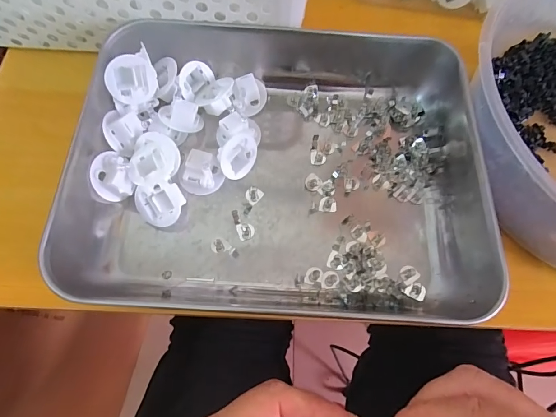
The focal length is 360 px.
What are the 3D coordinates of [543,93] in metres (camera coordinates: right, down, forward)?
(0.212, -0.092, 0.287)

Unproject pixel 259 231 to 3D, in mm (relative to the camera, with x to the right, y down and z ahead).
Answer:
(-13, 16, 246)

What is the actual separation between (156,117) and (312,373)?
569 mm

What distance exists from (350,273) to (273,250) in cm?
5.3

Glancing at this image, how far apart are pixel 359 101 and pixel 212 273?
0.584 ft

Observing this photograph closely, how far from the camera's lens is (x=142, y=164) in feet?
0.78

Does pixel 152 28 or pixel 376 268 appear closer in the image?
pixel 376 268

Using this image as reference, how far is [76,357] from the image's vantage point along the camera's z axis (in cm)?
44.2

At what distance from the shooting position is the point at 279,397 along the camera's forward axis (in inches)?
6.46

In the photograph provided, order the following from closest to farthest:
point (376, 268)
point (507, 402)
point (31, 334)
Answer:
point (507, 402) < point (376, 268) < point (31, 334)

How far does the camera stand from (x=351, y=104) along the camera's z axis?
0.29 m

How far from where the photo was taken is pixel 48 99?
321mm

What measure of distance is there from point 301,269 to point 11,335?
0.27m

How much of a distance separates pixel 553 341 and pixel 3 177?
719 millimetres

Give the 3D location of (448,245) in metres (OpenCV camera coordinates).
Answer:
(0.109, 0.023, 0.229)

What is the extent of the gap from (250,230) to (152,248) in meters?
0.07

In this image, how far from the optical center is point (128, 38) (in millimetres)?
255

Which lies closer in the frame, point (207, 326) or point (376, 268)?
point (376, 268)

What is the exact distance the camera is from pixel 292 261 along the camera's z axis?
9.42 inches

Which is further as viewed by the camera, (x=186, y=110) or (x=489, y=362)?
(x=489, y=362)

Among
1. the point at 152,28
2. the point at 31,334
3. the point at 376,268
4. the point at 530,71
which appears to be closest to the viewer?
the point at 376,268

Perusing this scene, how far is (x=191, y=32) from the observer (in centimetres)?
27.0

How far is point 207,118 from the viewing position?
0.923 ft
